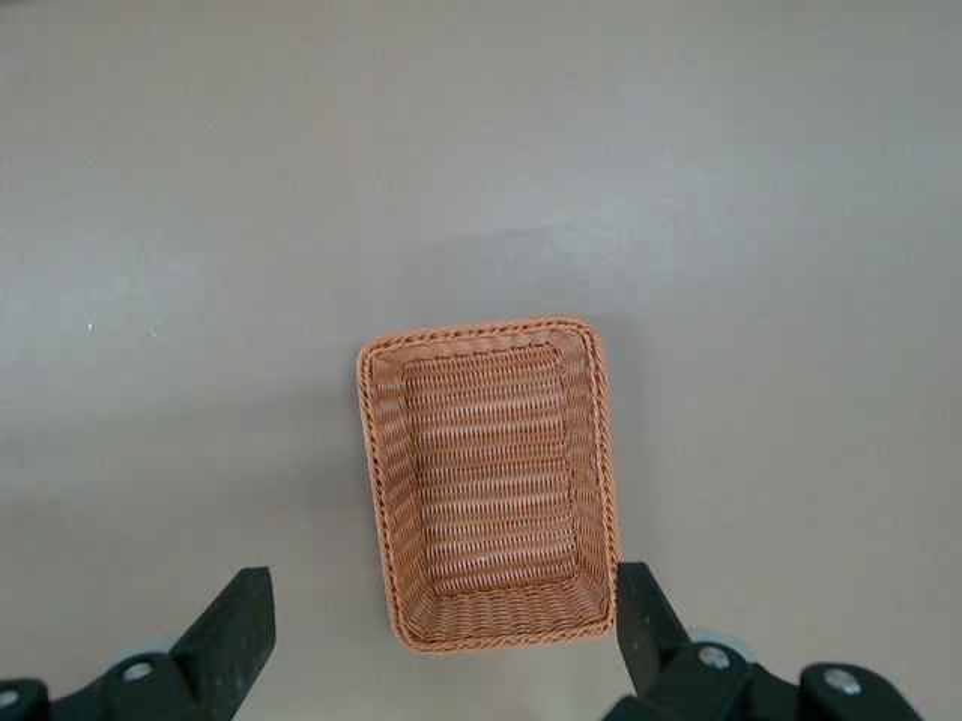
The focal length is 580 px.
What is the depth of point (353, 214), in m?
0.617
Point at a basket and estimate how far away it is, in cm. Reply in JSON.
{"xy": [486, 416], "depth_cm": 63.8}
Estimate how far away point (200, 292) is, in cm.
63.3
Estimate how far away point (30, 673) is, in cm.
69.7
